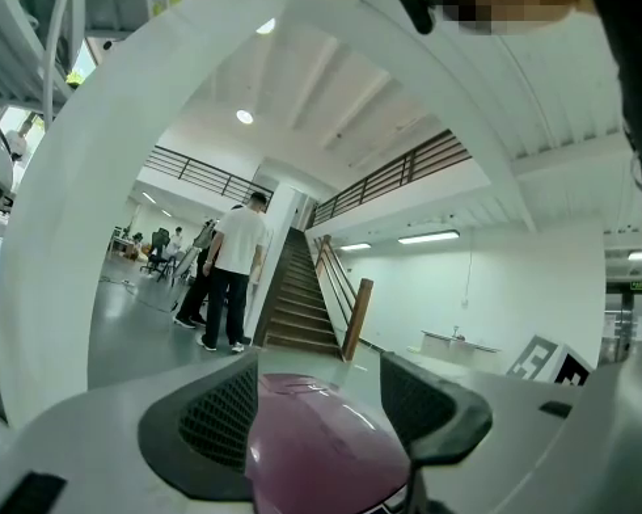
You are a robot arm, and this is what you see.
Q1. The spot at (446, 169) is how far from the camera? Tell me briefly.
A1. 221 cm.

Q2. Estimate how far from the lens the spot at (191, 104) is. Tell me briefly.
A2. Its depth is about 512 cm.

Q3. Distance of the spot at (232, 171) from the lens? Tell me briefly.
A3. That's 606 cm.

